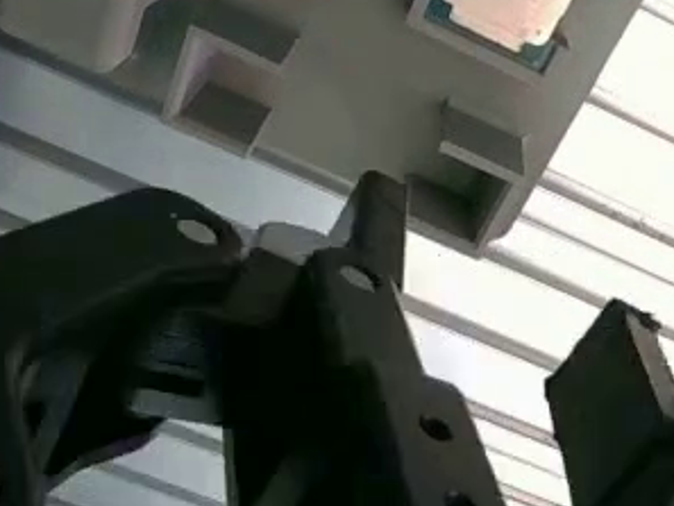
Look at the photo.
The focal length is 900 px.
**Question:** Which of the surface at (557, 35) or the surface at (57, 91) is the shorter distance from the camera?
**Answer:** the surface at (557, 35)

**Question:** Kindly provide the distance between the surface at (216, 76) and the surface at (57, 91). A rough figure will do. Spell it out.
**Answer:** seven centimetres

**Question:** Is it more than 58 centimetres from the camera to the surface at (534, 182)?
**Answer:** no

